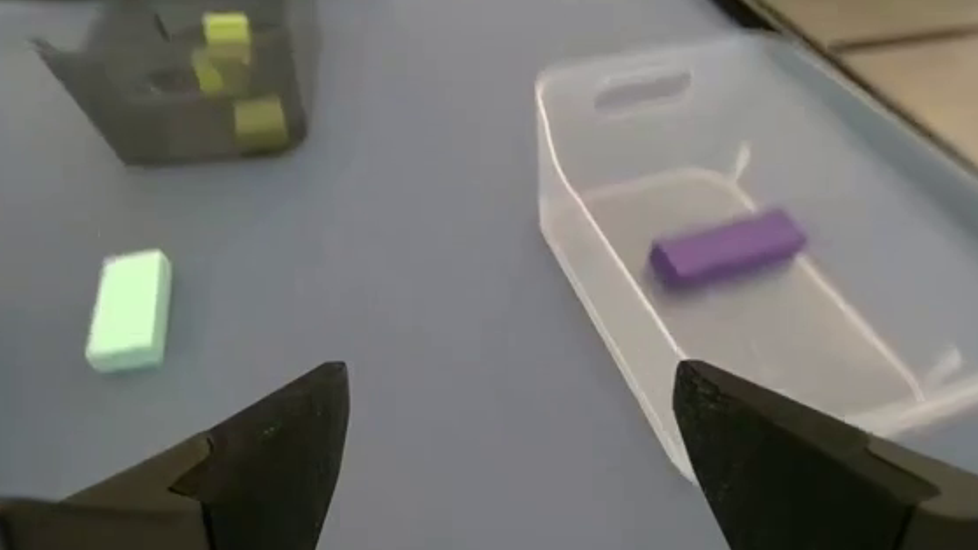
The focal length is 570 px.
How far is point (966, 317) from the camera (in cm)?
27.0
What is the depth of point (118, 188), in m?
0.343
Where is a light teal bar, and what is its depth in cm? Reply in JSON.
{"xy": [128, 310], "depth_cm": 26.3}
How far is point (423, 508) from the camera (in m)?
0.222
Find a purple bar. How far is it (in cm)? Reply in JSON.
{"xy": [731, 246], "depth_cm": 27.7}
